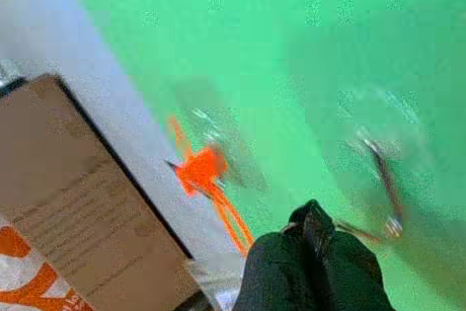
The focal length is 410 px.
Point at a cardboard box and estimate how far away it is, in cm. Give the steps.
Position in the image: (25, 150)
Edges: (28, 243), (124, 173)
Apparent size = √((124 − 28)² + (243 − 173)²) = 119 px
True size ≈ 15.8 cm
Depth = focal length × true size / apparent size = 410 × 15.8 / 119 = 54.4 cm
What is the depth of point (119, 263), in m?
0.60
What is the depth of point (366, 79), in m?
0.09
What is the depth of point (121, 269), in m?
0.61
